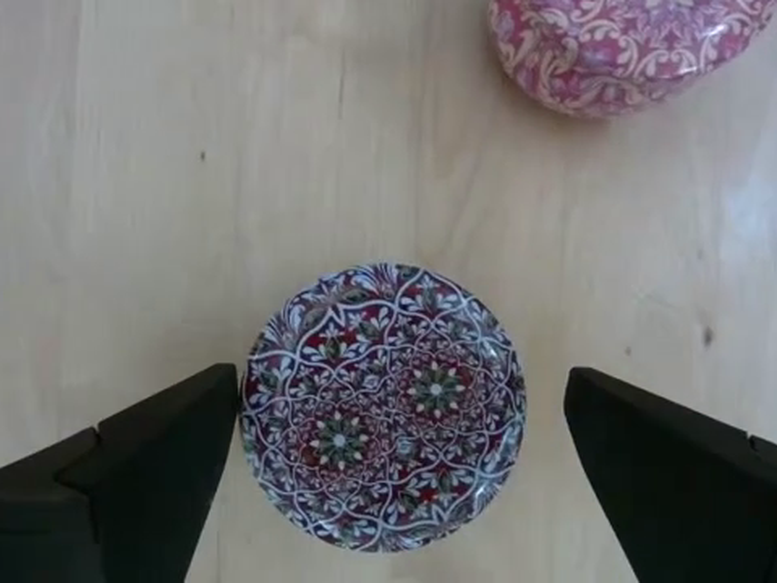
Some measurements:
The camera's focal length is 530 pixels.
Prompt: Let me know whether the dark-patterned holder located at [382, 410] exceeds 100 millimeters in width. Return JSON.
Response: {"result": false}

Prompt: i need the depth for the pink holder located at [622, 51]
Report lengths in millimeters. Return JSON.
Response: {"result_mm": 115}

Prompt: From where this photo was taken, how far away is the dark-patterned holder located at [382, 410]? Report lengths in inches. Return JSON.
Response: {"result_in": 4.2}

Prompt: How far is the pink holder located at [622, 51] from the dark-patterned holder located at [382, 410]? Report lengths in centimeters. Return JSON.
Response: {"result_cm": 9.5}

